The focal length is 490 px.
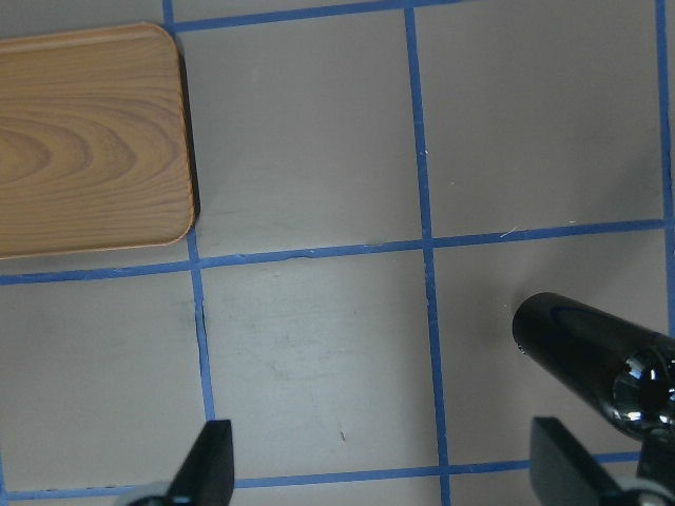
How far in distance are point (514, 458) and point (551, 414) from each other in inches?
2.34

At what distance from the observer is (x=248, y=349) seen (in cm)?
51.0

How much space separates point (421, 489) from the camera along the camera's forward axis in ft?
1.686

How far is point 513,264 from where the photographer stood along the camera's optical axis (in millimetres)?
495

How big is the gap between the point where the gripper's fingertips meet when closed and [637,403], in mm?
237

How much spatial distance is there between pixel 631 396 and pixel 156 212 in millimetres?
441

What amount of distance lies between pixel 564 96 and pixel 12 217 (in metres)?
0.577

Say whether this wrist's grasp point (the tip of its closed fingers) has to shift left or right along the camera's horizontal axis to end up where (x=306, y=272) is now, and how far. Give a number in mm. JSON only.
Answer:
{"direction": "left", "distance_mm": 49}

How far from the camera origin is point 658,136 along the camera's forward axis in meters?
0.481

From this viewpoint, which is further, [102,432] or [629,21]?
[102,432]

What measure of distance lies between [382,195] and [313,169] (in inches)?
2.94

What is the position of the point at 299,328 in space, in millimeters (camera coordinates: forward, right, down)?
(507, -45, 79)

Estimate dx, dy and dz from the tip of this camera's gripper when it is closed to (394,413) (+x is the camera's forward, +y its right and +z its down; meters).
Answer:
(0.349, 0.043, 0.111)

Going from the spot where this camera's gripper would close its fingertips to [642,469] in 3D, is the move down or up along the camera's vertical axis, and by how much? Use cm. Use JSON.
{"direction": "down", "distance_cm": 8.9}

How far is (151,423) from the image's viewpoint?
52.0cm

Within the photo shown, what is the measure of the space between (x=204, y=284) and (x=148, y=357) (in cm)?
10.0

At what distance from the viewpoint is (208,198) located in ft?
1.644

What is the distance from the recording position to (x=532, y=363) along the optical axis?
501 mm

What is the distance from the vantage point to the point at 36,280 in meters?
0.514

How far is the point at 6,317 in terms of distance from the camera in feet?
1.699

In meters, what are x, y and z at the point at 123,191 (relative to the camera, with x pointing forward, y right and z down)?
(0.501, -0.224, -0.062)

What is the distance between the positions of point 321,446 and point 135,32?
0.465m

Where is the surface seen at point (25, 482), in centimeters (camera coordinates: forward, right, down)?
(53.0, -34.6, 25.2)
